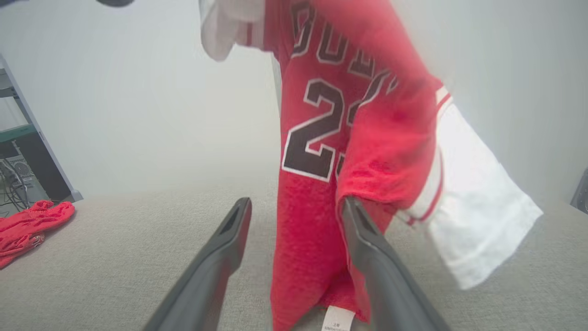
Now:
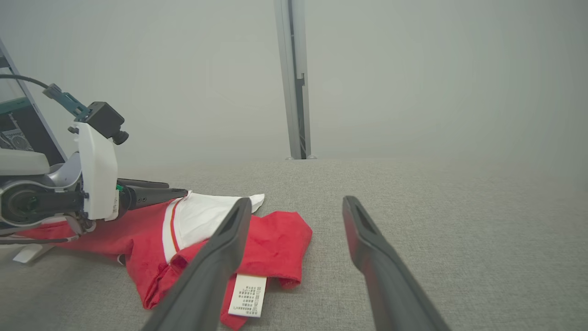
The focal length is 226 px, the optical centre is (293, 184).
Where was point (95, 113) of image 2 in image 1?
moved
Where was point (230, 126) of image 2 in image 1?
[230, 148]
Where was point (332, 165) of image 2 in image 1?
hidden
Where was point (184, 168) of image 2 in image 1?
[188, 190]
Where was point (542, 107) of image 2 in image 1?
[519, 122]
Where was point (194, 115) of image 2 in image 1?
[195, 139]
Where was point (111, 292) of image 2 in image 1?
[129, 305]
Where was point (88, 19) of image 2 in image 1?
[96, 53]
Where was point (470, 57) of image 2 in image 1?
[448, 80]
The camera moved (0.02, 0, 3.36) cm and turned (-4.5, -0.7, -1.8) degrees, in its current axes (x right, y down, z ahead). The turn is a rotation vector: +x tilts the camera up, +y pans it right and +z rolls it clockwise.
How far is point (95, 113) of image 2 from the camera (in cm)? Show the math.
Match in image 1: it moved, so can't triangulate
Depth by eye ~ 21.1 cm
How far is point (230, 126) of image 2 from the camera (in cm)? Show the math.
Match in image 1: (230, 148)
Lens distortion: small
Without the rotation = (230, 148) rotated by (4.5, 0.7, 1.8) degrees = (233, 128)
Disparity in x = 233 - 230 = 3 px, too small to triangulate
Depth by eye ~ 74.7 cm
